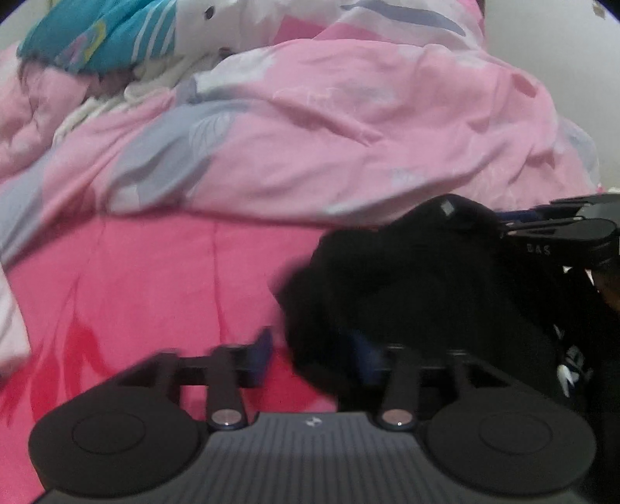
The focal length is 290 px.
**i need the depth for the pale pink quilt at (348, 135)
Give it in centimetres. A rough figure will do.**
30 centimetres or so.

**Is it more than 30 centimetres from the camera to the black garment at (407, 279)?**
No.

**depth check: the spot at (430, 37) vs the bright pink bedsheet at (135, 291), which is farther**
Farther: the spot at (430, 37)

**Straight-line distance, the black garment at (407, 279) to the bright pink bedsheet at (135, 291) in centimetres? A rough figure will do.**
20 centimetres or so.

